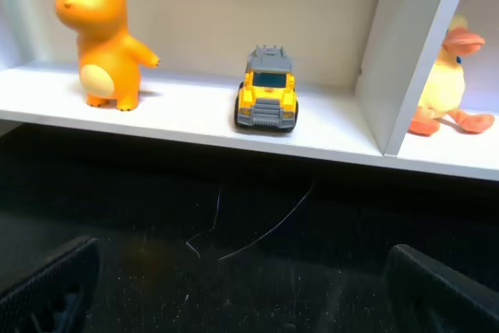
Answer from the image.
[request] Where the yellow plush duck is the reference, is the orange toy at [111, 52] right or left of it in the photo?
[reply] Left
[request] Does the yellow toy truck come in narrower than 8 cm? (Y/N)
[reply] Y
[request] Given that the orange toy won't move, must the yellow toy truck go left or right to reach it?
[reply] Left
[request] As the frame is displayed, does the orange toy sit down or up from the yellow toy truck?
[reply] Up
